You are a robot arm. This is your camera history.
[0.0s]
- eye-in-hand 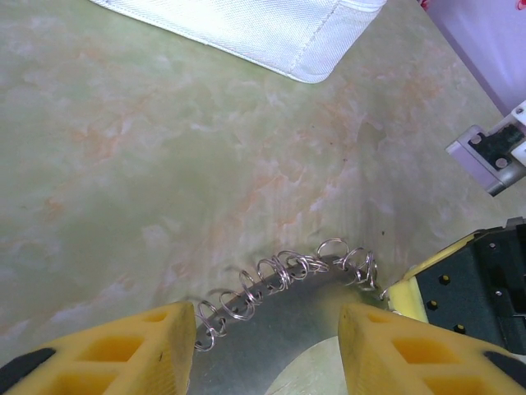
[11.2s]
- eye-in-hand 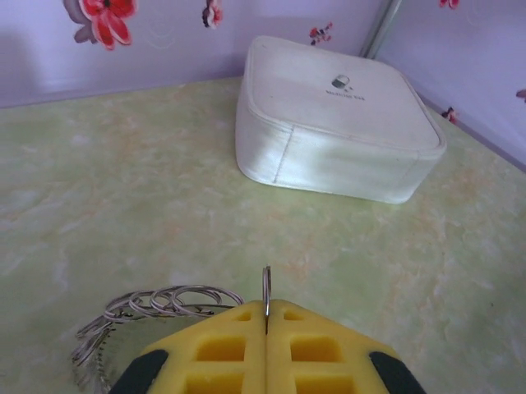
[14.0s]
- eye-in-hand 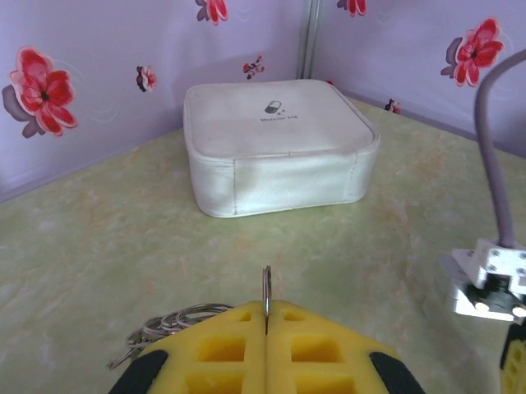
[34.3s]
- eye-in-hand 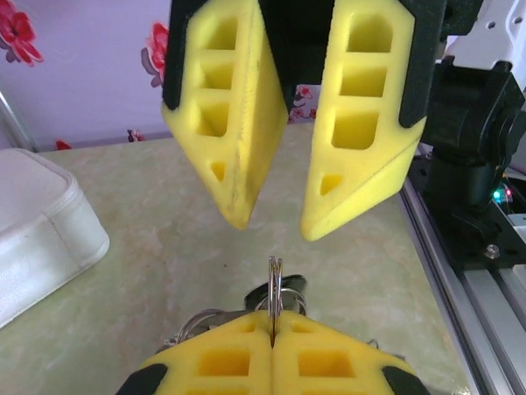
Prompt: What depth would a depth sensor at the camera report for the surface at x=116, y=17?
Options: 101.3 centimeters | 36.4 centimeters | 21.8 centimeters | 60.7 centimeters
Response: 60.7 centimeters

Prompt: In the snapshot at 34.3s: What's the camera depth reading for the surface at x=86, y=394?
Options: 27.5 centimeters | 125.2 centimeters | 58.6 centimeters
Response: 27.5 centimeters

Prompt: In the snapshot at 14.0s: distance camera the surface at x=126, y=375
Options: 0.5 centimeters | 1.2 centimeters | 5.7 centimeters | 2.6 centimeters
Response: 5.7 centimeters

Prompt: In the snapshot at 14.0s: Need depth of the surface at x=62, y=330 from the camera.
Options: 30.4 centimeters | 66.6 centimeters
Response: 30.4 centimeters

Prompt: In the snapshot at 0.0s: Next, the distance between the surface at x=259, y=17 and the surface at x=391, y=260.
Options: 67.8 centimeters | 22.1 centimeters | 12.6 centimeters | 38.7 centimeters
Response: 22.1 centimeters

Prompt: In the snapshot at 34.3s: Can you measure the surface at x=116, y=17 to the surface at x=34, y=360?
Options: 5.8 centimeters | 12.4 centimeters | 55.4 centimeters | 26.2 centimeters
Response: 55.4 centimeters

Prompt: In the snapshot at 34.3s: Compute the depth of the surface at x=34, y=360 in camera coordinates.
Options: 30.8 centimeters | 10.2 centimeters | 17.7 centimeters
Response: 30.8 centimeters

